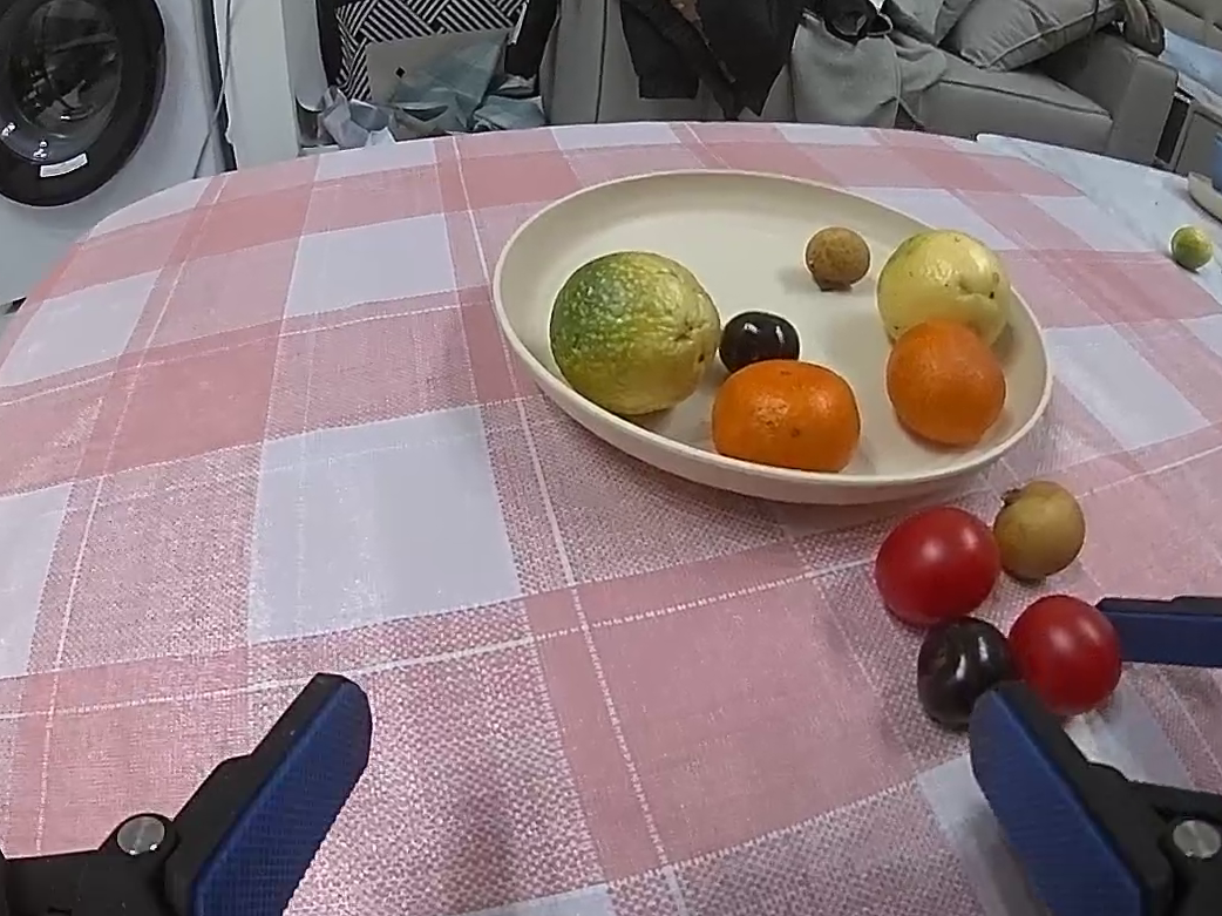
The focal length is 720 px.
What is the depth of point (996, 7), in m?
1.193
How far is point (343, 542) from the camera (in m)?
0.178
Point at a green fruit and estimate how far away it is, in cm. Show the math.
Pixel: (632, 321)
Edges: (558, 292), (702, 367)
Apparent span = sqrt((702 - 558)^2 + (367 - 292)^2) = 162 px
True span: about 4.5 cm
Distance = focal length * true span / apparent span = 720 * 4.5 / 162 = 20.0 cm
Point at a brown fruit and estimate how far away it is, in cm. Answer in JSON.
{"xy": [1043, 523], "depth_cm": 17.3}
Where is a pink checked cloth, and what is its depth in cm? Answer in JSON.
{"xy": [659, 888], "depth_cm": 12.5}
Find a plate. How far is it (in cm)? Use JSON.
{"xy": [737, 232], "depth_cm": 30.1}
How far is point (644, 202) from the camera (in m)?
0.291
